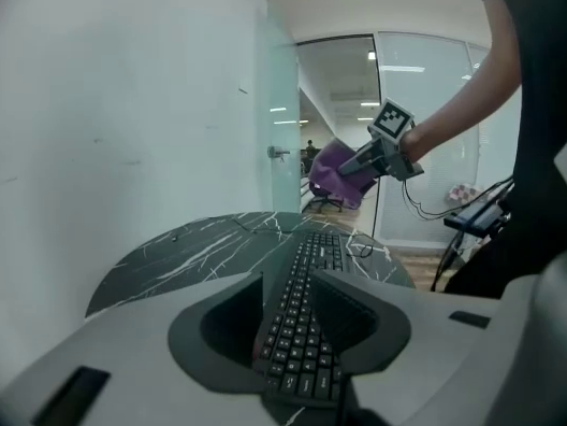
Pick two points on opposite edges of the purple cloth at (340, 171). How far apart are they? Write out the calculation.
True size ≈ 14.8 cm
Edges: (317, 155), (368, 190)
Size in the image = √((368 - 317)² + (190 - 155)²) = 62 px
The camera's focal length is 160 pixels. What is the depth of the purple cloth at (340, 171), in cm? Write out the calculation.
Depth = focal length · true size / size in the image = 160 · 14.8 / 62 = 38.2 cm
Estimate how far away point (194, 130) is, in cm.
63.2
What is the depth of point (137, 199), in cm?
42.9
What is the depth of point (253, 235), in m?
0.548
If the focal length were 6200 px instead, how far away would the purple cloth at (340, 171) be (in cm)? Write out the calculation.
Depth = focal length · true size / size in the image = 6200 · 14.8 / 62 = 1480.0 cm
